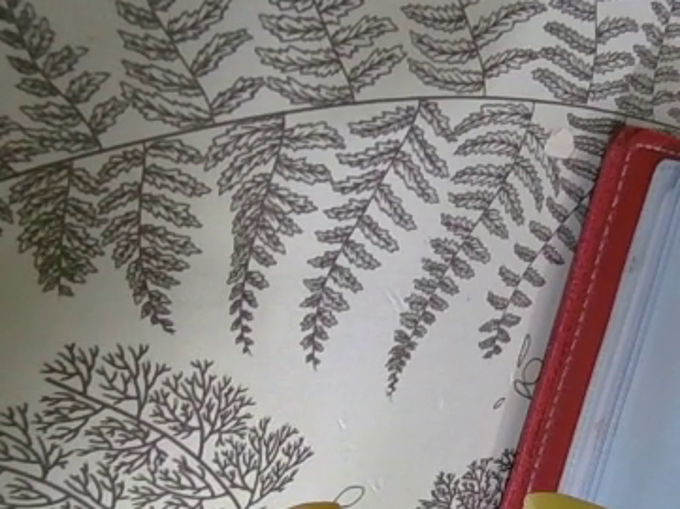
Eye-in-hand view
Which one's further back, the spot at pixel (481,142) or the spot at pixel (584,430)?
the spot at pixel (584,430)
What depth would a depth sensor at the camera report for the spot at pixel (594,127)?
136 millimetres
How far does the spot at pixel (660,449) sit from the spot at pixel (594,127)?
80 millimetres
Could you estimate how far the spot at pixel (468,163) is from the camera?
124 millimetres
